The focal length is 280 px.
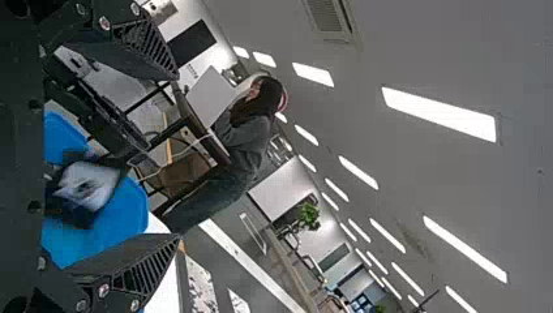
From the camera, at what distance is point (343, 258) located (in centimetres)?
848.7

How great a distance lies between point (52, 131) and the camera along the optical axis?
0.481 metres

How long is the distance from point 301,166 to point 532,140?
645.3cm

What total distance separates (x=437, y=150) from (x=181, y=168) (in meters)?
2.587

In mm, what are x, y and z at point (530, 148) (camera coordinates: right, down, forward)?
(1834, -54, 2060)

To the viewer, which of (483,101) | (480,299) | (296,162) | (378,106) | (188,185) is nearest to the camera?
(188,185)

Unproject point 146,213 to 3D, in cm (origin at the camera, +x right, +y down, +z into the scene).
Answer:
(-25.9, 11.2, 54.6)

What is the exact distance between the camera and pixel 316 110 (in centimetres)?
537.8

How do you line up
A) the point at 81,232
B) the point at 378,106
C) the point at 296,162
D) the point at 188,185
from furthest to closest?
the point at 296,162, the point at 378,106, the point at 188,185, the point at 81,232

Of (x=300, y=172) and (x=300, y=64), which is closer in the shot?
(x=300, y=64)

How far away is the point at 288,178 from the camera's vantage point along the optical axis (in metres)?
8.268

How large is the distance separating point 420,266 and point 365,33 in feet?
15.677

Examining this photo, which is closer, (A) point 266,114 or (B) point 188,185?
(B) point 188,185

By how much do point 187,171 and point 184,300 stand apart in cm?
98.7

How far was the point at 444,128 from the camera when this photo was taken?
2.729m

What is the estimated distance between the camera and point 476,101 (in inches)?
87.23

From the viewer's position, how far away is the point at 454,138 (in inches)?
105.90

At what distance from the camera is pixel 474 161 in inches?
103.72

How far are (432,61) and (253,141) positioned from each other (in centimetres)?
171.3

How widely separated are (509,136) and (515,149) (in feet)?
0.401

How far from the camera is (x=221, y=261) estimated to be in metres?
3.463

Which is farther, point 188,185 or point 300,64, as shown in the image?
point 300,64

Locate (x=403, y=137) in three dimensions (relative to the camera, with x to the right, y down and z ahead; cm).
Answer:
(149.6, -21.6, 342.8)
